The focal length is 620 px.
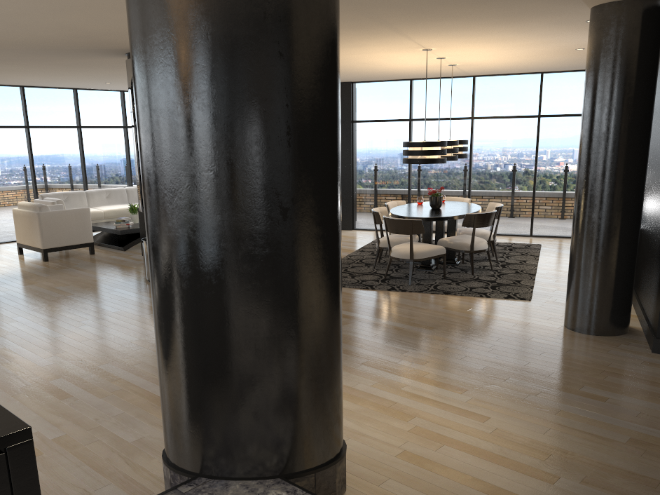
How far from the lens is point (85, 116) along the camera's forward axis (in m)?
12.1

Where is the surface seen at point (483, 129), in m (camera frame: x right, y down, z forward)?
(2.66, -2.04, 11.03)

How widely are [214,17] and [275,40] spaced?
0.79 feet

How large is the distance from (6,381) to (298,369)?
298 cm

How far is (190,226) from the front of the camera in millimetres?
2582

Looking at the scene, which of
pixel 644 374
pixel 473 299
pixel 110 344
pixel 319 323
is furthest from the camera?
pixel 473 299

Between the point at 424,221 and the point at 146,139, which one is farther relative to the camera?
the point at 424,221

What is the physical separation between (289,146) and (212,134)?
31 centimetres

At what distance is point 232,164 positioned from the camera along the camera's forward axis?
252 centimetres

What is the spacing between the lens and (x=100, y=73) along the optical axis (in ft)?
31.3

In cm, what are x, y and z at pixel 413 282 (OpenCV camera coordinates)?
(101, 43, 757)

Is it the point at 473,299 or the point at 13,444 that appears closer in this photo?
the point at 13,444

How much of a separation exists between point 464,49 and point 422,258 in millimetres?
2548

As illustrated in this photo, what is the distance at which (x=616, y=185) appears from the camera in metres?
5.24

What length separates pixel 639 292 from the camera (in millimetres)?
6235

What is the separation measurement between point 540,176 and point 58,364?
8.55 meters

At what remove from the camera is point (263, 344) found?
2.66m

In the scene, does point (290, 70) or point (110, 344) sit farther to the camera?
point (110, 344)

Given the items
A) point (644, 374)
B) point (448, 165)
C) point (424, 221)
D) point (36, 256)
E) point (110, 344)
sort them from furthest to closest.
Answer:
1. point (448, 165)
2. point (36, 256)
3. point (424, 221)
4. point (110, 344)
5. point (644, 374)

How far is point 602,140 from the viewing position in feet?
17.2

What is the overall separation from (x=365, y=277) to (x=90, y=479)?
508 centimetres

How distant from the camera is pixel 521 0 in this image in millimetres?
4963

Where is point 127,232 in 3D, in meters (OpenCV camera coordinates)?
(-3.31, -0.24, 10.11)
